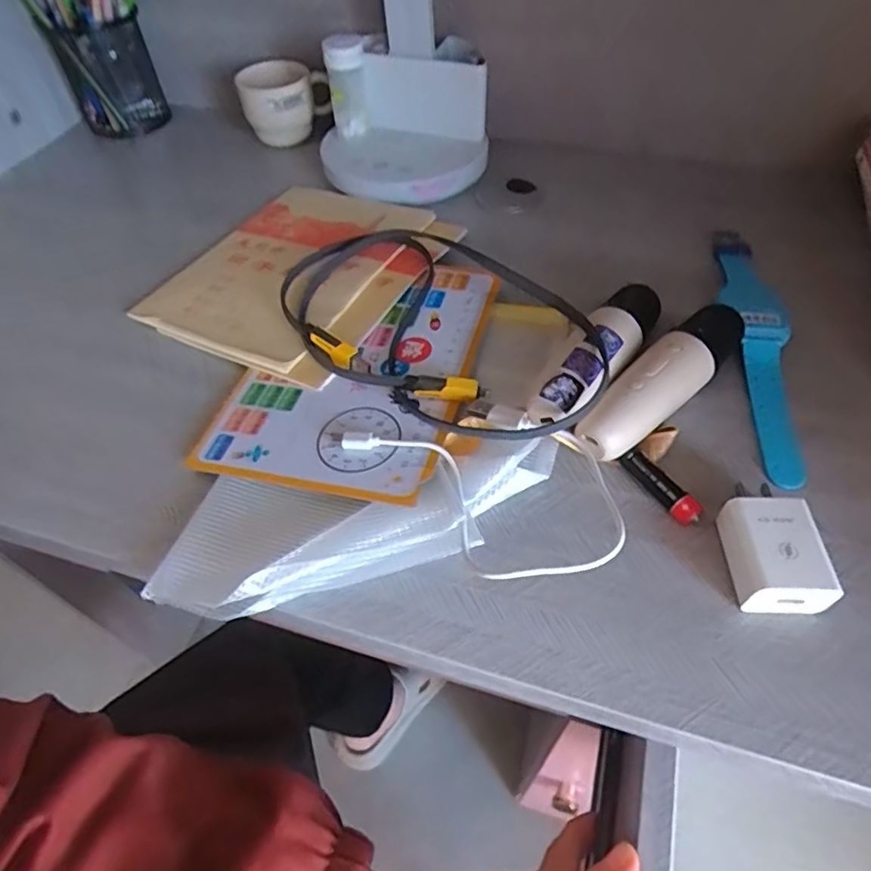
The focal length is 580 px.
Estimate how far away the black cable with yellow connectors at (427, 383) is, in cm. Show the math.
Edge pixels: (302, 258), (590, 408)
True size across the line of sight: about 20.0 cm
Apparent size = sqrt((590 - 302)^2 + (408 - 258)^2) = 325 px
Distance from the camera = focal length * true size / apparent size = 580 * 20.0 / 325 = 35.7 cm
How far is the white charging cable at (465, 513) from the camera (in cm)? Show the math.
Edge pixels: (341, 438), (623, 546)
True size across the line of sight: about 15.4 cm
Apparent size = sqrt((623 - 341)^2 + (546 - 438)^2) = 302 px
Distance from the camera = focal length * true size / apparent size = 580 * 15.4 / 302 = 29.6 cm
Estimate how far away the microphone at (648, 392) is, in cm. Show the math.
Edge pixels: (587, 446), (738, 313)
True size across the line of sight: about 11.5 cm
Apparent size = sqrt((738 - 587)^2 + (446 - 313)^2) = 201 px
Distance from the camera = focal length * true size / apparent size = 580 * 11.5 / 201 = 33.2 cm
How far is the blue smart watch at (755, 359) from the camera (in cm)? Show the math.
Edge pixels: (732, 233), (801, 489)
True size across the line of sight: about 16.5 cm
Apparent size = sqrt((801 - 732)^2 + (489 - 233)^2) = 265 px
Distance from the camera = focal length * true size / apparent size = 580 * 16.5 / 265 = 36.1 cm
